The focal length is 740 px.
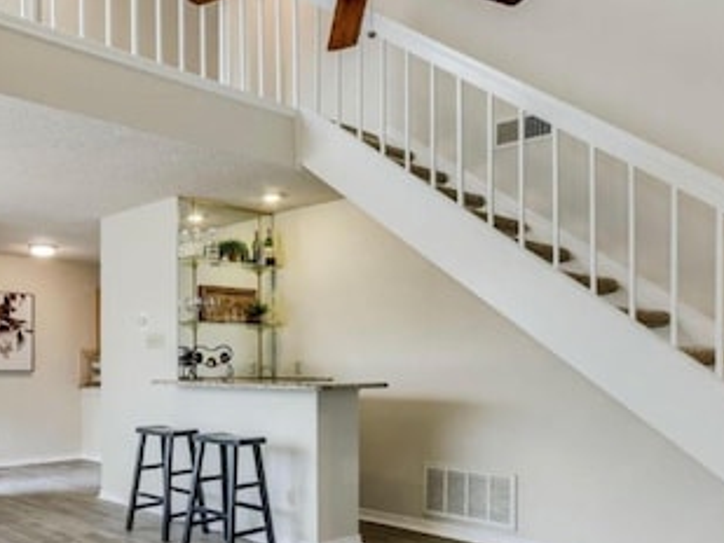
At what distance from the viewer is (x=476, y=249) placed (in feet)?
12.8

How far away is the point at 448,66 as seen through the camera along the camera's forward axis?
4.15 meters

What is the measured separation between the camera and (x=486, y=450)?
202 inches

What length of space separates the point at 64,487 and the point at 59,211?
2637 mm

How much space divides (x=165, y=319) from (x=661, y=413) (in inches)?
146

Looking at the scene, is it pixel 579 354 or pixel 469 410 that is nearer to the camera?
pixel 579 354

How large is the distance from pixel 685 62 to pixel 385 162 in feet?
5.56

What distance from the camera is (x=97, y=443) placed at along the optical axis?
8591 mm

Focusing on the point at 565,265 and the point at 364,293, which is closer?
the point at 565,265

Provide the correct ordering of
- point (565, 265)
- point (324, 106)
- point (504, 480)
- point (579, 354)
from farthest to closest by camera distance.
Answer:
1. point (324, 106)
2. point (504, 480)
3. point (565, 265)
4. point (579, 354)

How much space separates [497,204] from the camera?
16.8 feet

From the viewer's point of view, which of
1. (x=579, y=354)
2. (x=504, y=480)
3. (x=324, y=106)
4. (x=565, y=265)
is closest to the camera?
(x=579, y=354)

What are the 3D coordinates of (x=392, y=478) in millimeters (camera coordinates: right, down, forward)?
(218, 1575, 5564)

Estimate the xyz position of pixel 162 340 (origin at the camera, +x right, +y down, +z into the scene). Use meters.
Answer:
(-1.59, 0.55, 5.70)

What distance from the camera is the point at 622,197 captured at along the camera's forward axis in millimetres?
4632

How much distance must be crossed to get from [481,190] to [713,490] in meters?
2.25

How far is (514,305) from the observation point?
3.74 metres

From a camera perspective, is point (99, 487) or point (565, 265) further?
point (99, 487)

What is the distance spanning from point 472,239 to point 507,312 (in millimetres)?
418

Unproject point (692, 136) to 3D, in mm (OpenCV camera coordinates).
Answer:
(1740, -701, 4461)

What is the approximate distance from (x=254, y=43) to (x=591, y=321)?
3.95 metres

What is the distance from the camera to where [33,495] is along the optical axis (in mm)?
6113

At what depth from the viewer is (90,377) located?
877cm
